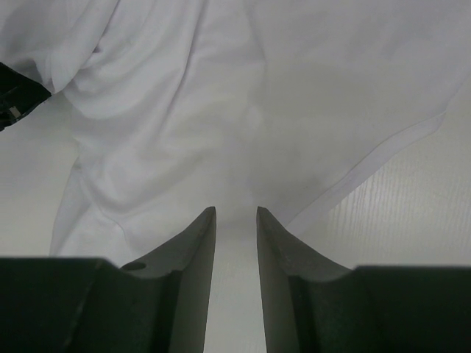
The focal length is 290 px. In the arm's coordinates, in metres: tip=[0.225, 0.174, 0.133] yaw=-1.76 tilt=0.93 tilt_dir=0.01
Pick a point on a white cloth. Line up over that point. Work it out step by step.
White cloth: pixel (234, 106)
Where the gripper would land: (268, 201)
Error right in the image ~ -0.032 m
Error up in the image ~ 0.091 m
Image right, in the arm's axes = (cos(yaw), sin(yaw)) = (cos(-1.76), sin(-1.76)) = (-0.188, -0.982)
Image up, in the arm's axes = (-sin(yaw), cos(yaw)) = (0.982, -0.188)
Move = error right * image right + error up * image up = -0.032 * (-0.188, -0.982) + 0.091 * (0.982, -0.188) = (0.095, 0.014) m
New position = tip + move = (0.225, 0.174) + (0.095, 0.014) = (0.320, 0.188) m
Length of the move = sqrt(0.095**2 + 0.014**2) = 0.096 m
Lined up before moving (within 0.02 m)? 0.096 >= 0.02, so no
